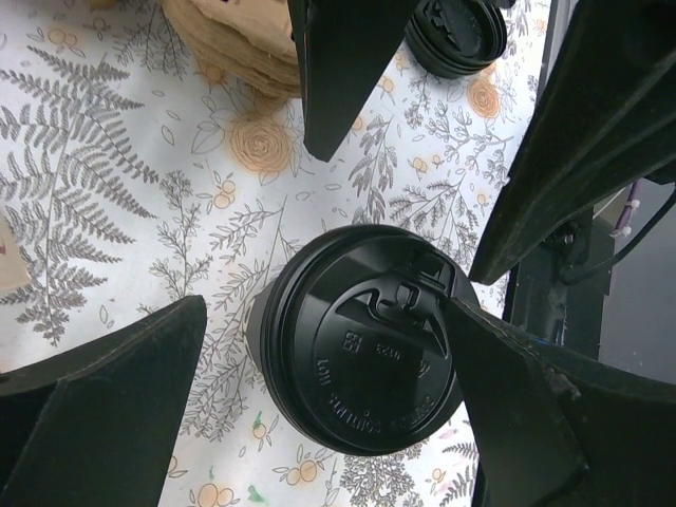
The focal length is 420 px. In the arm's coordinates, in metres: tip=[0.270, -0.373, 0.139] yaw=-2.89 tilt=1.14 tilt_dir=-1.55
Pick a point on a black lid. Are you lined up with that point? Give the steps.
Black lid: pixel (357, 333)
Spot straight below the gripper: (325, 307)
Offset right in the image ~ 0.011 m
Offset up in the image ~ -0.009 m
Image right, in the arm's axes = (cos(yaw), sin(yaw)) = (cos(-2.89), sin(-2.89)) = (-0.969, -0.249)
Image up, in the arm's axes = (-sin(yaw), cos(yaw)) = (0.249, -0.969)
Move = offset right * image right + offset up * image up = 0.011 * (-0.969, -0.249) + (-0.009) * (0.249, -0.969) = (-0.013, 0.006) m
New position = tip + move = (0.270, -0.373) + (-0.013, 0.006) = (0.257, -0.367) m
Length of the move = sqrt((-0.013)**2 + 0.006**2) = 0.014 m
Lined up (within 0.02 m)? 0.014 < 0.02, so yes
